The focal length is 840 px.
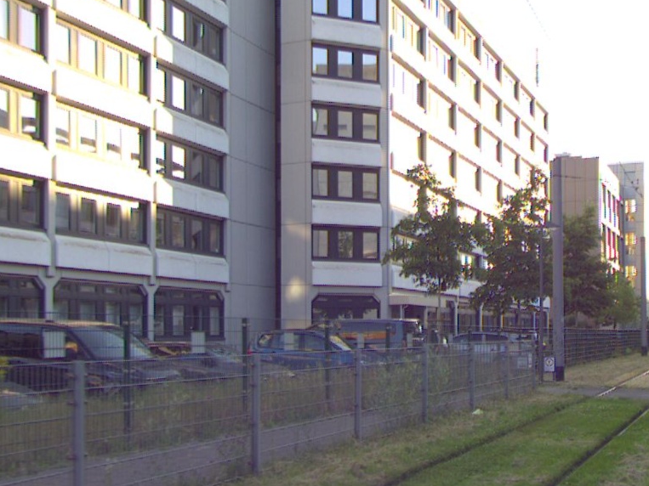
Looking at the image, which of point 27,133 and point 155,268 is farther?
point 155,268

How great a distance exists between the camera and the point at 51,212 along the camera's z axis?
107ft

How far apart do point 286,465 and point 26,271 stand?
24.9m

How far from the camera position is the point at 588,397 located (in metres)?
18.0

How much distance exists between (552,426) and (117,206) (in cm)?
2792

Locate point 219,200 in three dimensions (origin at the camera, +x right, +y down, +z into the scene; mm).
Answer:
(-5156, -1956, 42539)

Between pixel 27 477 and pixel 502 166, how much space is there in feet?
203

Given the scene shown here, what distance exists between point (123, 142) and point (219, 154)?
7214 mm

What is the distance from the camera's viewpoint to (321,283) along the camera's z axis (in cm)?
4482

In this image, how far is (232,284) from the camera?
4370 cm

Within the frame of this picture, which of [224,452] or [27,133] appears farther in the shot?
[27,133]

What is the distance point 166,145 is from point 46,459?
31.2m

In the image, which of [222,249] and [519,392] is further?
[222,249]

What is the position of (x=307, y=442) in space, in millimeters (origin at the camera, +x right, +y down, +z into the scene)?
(-198, 2307, 10025)

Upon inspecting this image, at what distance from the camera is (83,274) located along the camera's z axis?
34248mm

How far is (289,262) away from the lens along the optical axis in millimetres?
45353

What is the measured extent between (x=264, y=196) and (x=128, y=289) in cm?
1220

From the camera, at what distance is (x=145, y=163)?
38.3 meters

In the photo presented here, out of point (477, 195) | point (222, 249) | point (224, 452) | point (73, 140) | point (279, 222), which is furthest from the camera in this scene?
point (477, 195)

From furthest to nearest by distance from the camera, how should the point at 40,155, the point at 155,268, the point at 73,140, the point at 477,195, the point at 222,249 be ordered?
the point at 477,195, the point at 222,249, the point at 155,268, the point at 73,140, the point at 40,155

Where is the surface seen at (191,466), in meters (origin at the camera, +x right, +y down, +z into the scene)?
(-1.44, 2.35, 9.15)

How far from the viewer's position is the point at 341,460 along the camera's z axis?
949 centimetres

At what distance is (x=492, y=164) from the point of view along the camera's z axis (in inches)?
2557
